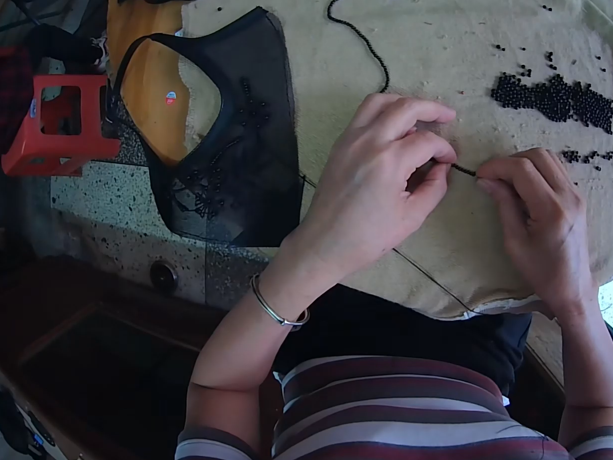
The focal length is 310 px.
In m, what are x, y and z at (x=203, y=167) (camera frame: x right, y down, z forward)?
(-0.082, -0.048, 0.231)

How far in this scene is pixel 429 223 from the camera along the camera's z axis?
0.230 meters

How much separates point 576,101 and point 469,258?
0.587 ft

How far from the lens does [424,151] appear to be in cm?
17.6

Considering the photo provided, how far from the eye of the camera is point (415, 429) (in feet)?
0.583

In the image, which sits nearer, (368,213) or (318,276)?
(368,213)

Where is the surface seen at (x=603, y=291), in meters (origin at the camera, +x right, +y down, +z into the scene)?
(1.218, 0.258, 0.814)

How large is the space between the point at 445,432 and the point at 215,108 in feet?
1.005

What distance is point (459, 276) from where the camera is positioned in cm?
22.9

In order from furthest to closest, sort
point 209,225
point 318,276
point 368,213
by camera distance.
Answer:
point 209,225 → point 318,276 → point 368,213

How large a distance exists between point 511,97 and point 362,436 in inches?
11.22

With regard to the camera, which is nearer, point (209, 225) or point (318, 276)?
point (318, 276)

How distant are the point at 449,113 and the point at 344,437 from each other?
245mm

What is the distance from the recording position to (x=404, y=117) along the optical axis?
6.94 inches

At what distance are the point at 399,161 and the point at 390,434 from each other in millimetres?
185

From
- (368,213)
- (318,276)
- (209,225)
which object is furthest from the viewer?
(209,225)

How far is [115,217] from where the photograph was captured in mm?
1161

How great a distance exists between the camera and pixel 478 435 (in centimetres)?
16.3

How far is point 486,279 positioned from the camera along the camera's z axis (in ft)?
0.730

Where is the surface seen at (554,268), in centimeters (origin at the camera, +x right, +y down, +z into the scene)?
(16.7, 2.6, 15.8)

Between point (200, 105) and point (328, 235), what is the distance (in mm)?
157

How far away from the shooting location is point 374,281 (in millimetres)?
247
